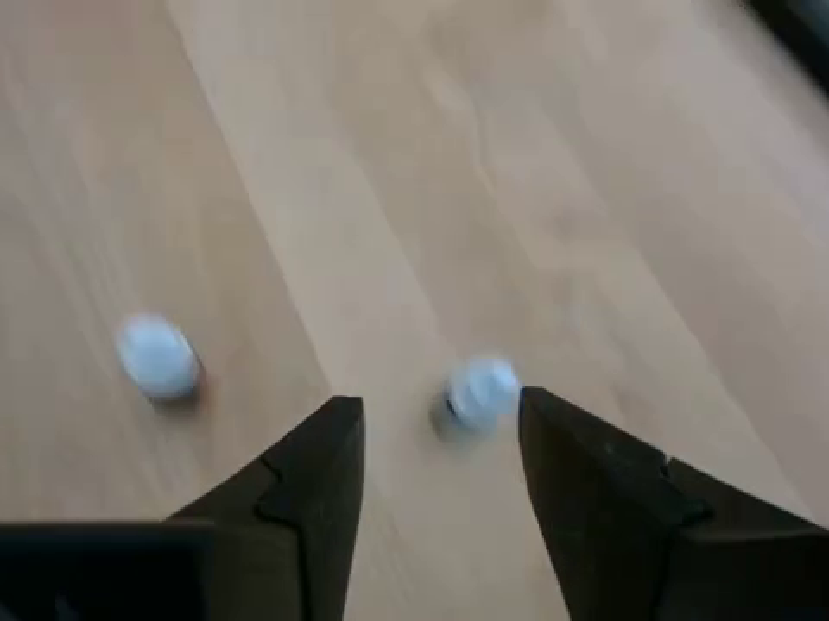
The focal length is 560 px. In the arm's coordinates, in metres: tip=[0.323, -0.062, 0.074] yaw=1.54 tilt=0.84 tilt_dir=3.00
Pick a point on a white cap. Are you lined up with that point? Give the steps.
White cap: at (158, 356)
Going straight down, the gripper lands at: (394, 481)
Gap right in the image ≈ -0.066 m
Gap up in the image ≈ 0.021 m
Image right, in the arm's axes = (cos(yaw), sin(yaw)) = (cos(1.54), sin(1.54)) = (0.031, 1.000)
Image up, in the arm's axes = (-sin(yaw), cos(yaw)) = (-1.000, 0.031)
Move = gap right * image right + gap up * image up = -0.066 * (0.031, 1.000) + 0.021 * (-1.000, 0.031) = (-0.023, -0.065) m
Goal = tip + move = (0.323, -0.062) + (-0.023, -0.065) = (0.300, -0.127) m
Distance to move = sqrt((-0.023)^2 + (-0.065)^2) = 0.069 m
Lined up (within 0.02 m)? 0.069 >= 0.02, so no
